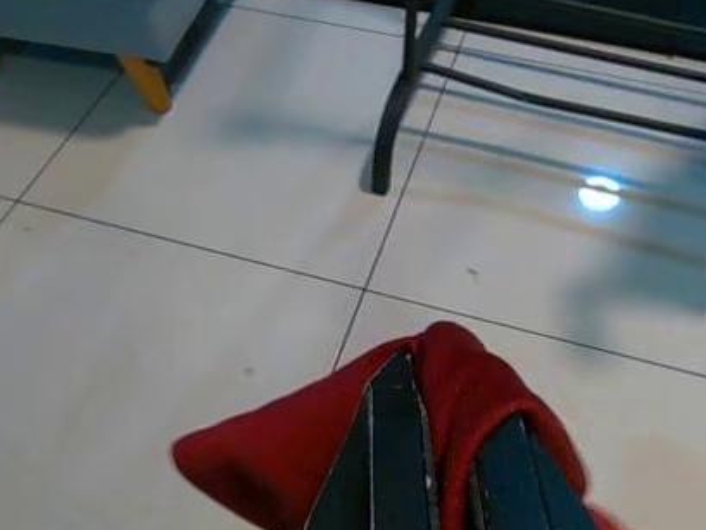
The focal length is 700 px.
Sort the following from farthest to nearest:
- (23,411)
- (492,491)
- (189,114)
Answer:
(189,114) > (23,411) > (492,491)

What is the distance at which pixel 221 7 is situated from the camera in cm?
130.5

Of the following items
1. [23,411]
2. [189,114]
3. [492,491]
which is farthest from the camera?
[189,114]

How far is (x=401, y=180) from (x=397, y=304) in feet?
0.718

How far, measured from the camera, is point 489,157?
1.075 meters

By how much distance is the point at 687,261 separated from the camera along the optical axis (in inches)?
37.73

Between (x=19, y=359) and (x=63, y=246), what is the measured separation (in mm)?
178

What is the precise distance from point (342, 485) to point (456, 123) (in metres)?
1.087

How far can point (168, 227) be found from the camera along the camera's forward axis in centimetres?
100.8

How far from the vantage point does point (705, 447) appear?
0.814m

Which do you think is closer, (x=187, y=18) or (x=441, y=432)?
(x=441, y=432)

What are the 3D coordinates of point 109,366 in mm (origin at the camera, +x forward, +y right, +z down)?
(883, -306, 128)

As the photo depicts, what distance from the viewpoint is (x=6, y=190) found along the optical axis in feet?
3.451

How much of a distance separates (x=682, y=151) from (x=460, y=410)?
1129mm

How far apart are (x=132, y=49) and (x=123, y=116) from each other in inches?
6.79

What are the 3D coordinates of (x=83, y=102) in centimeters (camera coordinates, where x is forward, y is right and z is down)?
(116.2, -44.3, -26.7)

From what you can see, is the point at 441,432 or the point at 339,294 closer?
the point at 441,432

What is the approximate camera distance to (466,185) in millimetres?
1044

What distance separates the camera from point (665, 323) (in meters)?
0.904

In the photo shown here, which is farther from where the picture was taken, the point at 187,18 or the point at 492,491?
the point at 187,18

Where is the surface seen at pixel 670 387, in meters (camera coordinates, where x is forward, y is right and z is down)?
(0.856, 0.398, 0.153)

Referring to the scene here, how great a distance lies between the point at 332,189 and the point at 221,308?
0.825 feet

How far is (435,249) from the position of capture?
3.202ft
